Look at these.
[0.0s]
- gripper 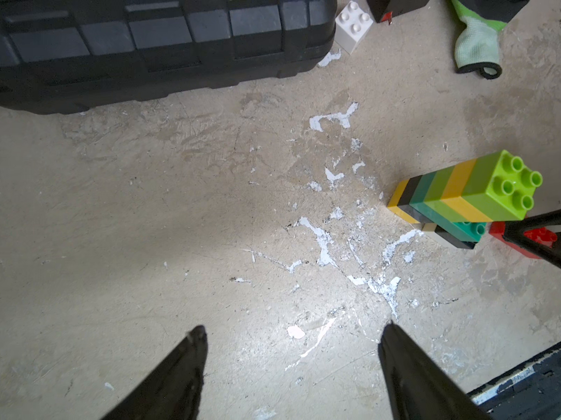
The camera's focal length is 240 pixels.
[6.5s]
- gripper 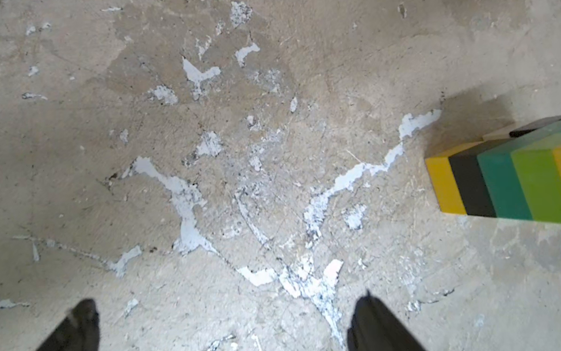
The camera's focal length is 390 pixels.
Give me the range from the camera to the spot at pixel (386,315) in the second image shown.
95 mm or so.
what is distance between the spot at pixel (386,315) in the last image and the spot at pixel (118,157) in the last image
About 145 mm.
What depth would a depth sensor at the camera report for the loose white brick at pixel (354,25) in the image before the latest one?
Close to 236 mm.
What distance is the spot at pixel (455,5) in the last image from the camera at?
I'd say 268 mm.
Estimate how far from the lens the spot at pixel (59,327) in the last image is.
That's 83 mm.
